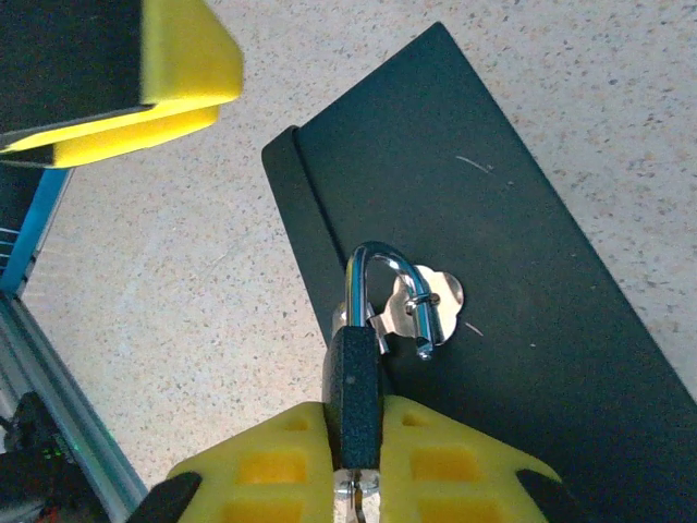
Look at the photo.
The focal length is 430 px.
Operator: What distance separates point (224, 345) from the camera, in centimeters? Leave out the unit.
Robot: 33.0
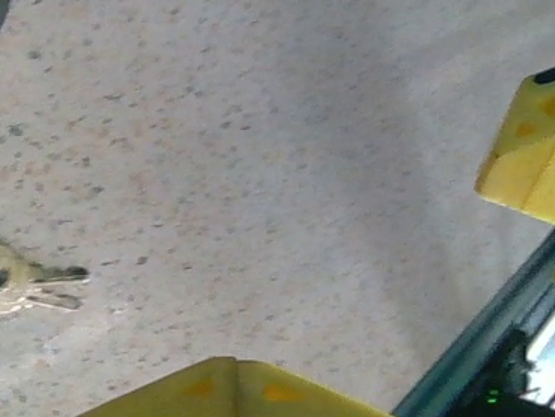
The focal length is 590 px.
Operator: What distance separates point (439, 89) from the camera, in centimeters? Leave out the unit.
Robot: 40.3
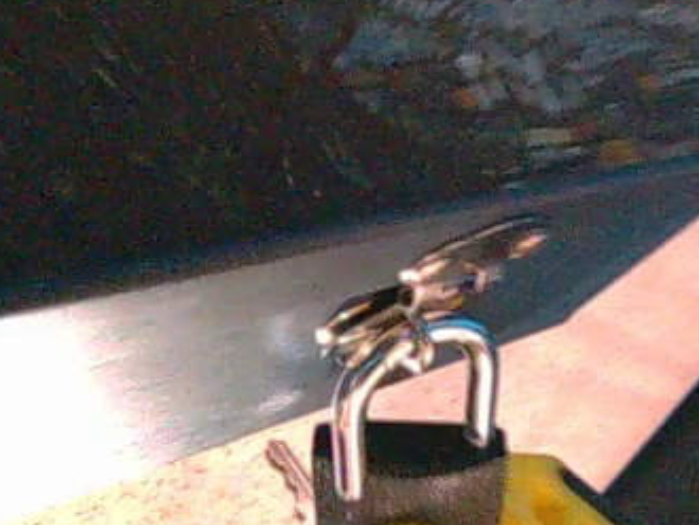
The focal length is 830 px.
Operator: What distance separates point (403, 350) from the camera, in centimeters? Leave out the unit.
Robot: 11.4
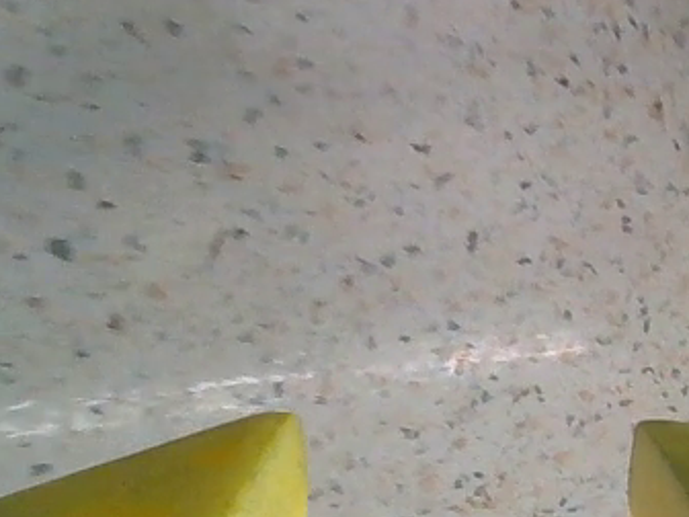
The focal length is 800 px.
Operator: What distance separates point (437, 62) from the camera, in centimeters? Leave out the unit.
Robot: 14.2
